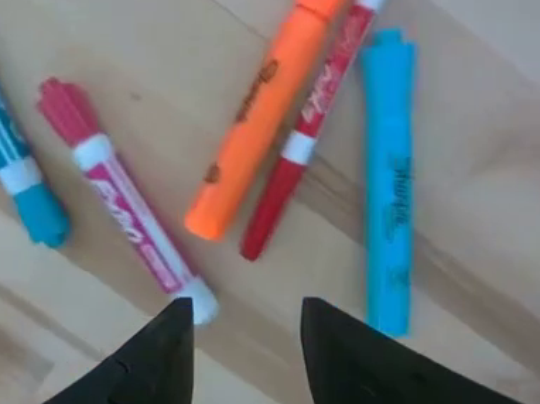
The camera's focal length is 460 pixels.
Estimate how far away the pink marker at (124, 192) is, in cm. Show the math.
True span ≈ 12.1 cm
Opposite edges: (48, 80), (211, 319)
Span in pixels = √((211 − 48)² + (319 − 80)²) = 289 px
Distance = focal length × true span / span in pixels = 460 × 12.1 / 289 = 19.3 cm
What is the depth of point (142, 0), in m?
0.179
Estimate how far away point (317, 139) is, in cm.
17.9
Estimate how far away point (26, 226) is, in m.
0.203
